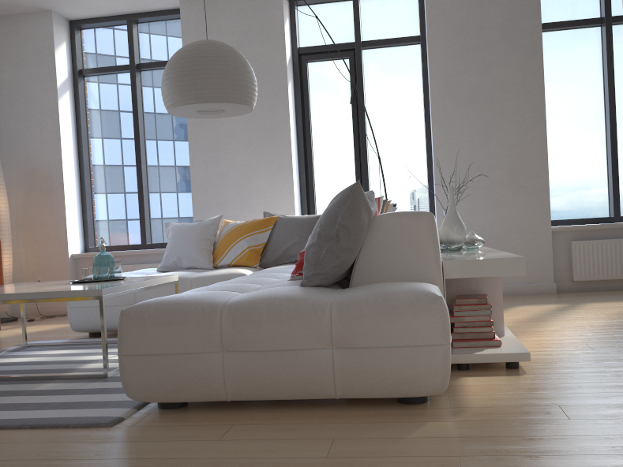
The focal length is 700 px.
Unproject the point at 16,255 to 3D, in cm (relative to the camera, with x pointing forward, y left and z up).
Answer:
(701, 295, -23)

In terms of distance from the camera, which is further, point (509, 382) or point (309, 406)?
point (509, 382)

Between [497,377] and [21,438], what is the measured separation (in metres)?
1.88

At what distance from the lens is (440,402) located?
257cm

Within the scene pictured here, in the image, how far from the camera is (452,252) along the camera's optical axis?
4176mm

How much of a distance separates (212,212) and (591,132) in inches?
144

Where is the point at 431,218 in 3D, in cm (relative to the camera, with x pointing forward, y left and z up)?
(297, -51, 6)

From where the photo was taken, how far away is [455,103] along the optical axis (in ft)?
20.9

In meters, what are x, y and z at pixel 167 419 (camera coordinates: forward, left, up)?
(2.55, 0.53, -0.68)

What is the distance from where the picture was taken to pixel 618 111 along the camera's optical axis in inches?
260

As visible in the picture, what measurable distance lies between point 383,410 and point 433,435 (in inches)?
14.3

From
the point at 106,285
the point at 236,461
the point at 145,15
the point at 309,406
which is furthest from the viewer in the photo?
the point at 145,15

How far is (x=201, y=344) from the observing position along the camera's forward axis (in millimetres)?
2586

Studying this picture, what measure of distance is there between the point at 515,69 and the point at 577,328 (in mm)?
2939

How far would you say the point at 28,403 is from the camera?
2.90 meters

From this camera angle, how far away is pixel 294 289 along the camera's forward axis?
8.93 feet

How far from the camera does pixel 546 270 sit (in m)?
6.25

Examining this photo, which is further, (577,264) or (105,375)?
(577,264)

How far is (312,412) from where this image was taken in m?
2.53

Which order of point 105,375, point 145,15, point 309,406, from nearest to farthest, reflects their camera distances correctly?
point 309,406, point 105,375, point 145,15

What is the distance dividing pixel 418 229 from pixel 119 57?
17.4 feet

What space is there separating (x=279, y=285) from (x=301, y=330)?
64cm

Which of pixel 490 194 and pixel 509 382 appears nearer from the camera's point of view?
pixel 509 382
